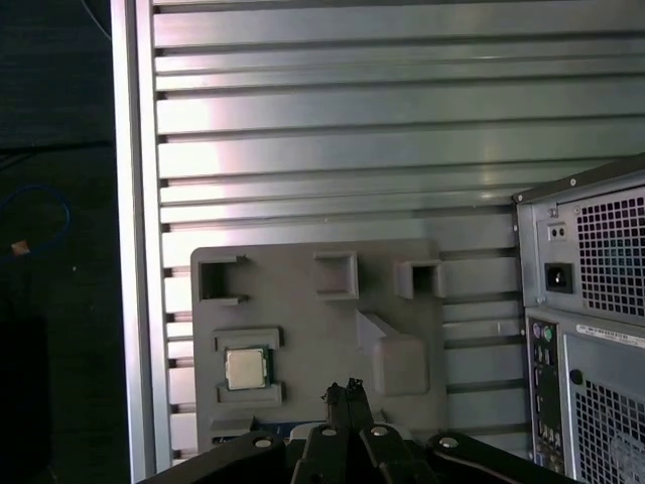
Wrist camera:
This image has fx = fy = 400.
Operator: Give me the range from the camera to the cpu @ (247, 367).
(A) 16.6 centimetres
(B) 33.1 centimetres
Robot: (B) 33.1 centimetres
Operator: Give me the range from the camera to the point at (94, 380).
(A) 399.4 centimetres
(B) 216.8 centimetres
(C) 117.7 centimetres
(D) 735.8 centimetres
Robot: (C) 117.7 centimetres
Operator: Give me the range from the camera to the point at (566, 293).
(A) 58.5 centimetres
(B) 31.4 centimetres
Robot: (B) 31.4 centimetres
Operator: Give me the range from the camera to the point at (155, 400).
(A) 34.9 centimetres
(B) 71.7 centimetres
Robot: (A) 34.9 centimetres
Operator: Give me the range from the camera to the point at (584, 430).
(A) 47.4 centimetres
(B) 28.1 centimetres
Robot: (B) 28.1 centimetres
Operator: Give me the range from the camera to the point at (80, 108).
(A) 73.4 centimetres
(B) 121.2 centimetres
Robot: (B) 121.2 centimetres
